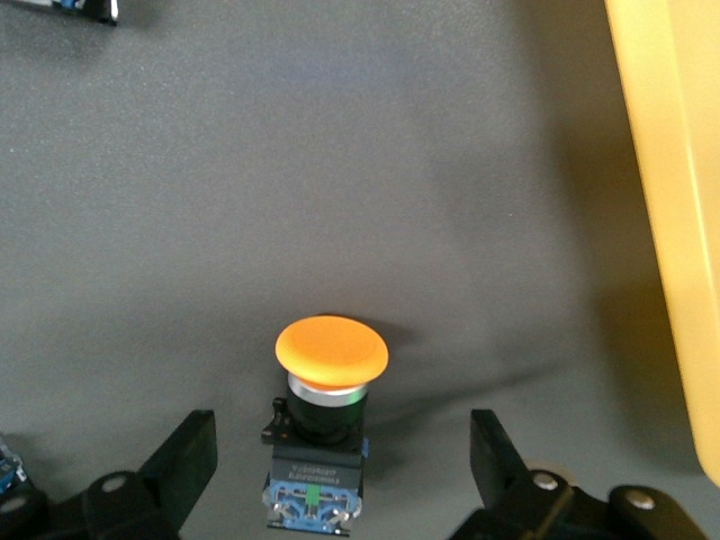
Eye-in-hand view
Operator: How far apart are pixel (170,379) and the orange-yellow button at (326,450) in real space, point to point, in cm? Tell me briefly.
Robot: Just about 7.3 cm.
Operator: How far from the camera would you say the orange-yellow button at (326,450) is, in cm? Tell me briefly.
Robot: Depth: 15.6 cm.
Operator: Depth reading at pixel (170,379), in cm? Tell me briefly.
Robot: It's roughly 17.9 cm from the lens.
